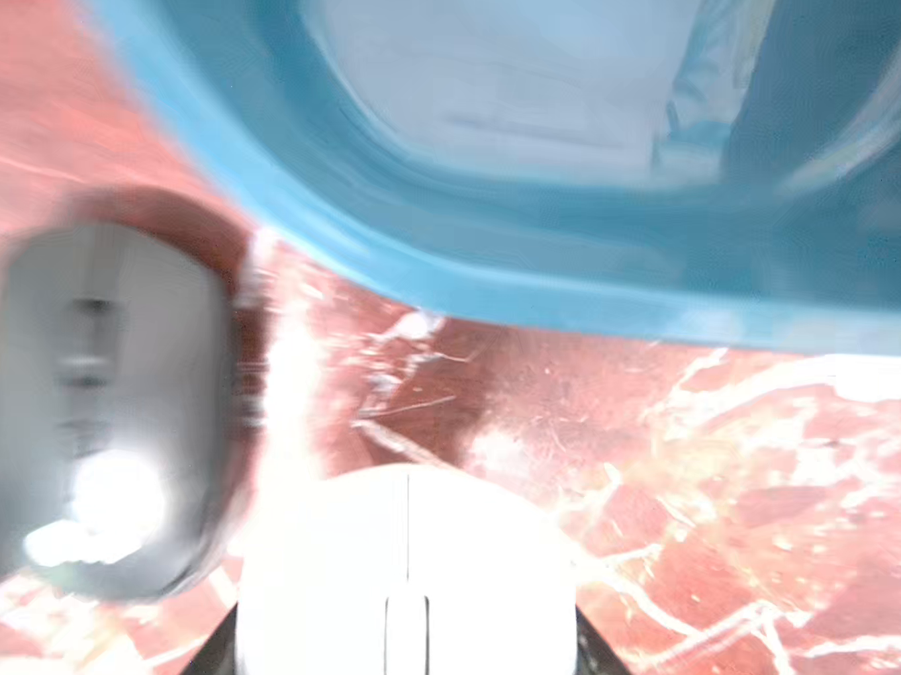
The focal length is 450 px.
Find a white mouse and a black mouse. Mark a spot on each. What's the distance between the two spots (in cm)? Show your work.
White mouse: at (405, 624), depth ≈ 6.8 cm
Black mouse: at (100, 425), depth ≈ 10.0 cm
Difference in the image plane ≈ 7.2 cm
Depth difference = 10.0 - 6.8 = 3.2 cm
Straight-line distance = √(difference in the image plane² + depth difference²) = √(7.2² + 3.2²) = 7.9 cm
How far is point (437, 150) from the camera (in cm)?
10.5
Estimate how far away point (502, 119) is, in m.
0.103
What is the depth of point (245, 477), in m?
0.136
